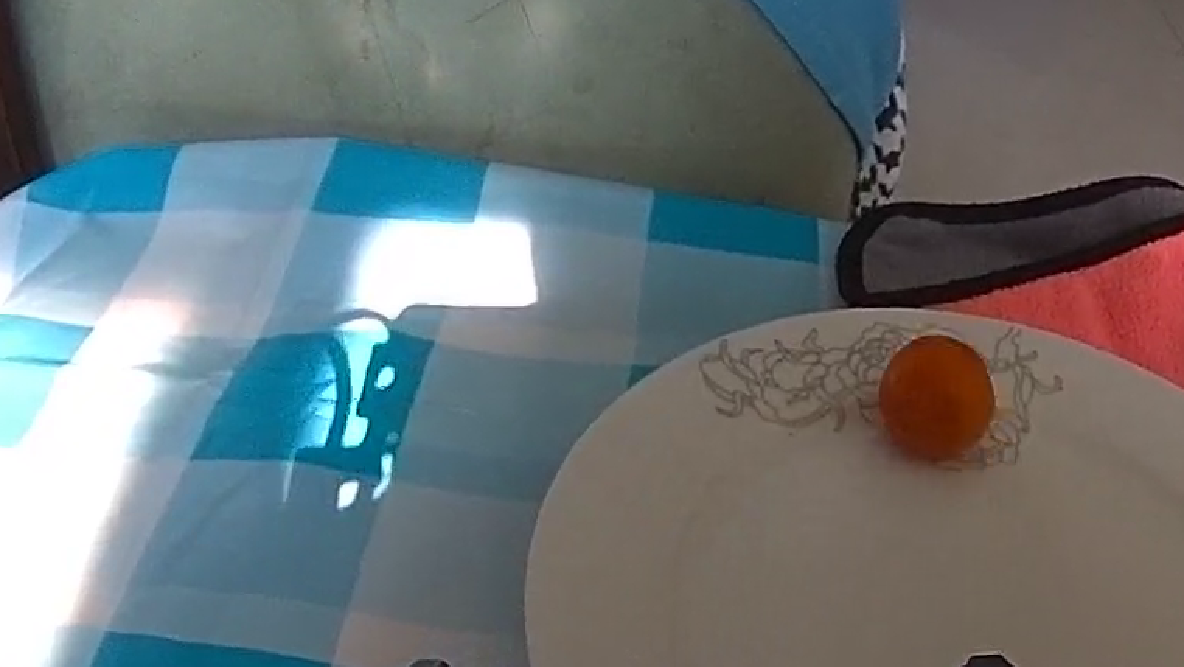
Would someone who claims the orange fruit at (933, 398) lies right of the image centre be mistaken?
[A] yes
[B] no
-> B
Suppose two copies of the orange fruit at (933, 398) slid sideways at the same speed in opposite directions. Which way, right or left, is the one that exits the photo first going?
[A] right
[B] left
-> A
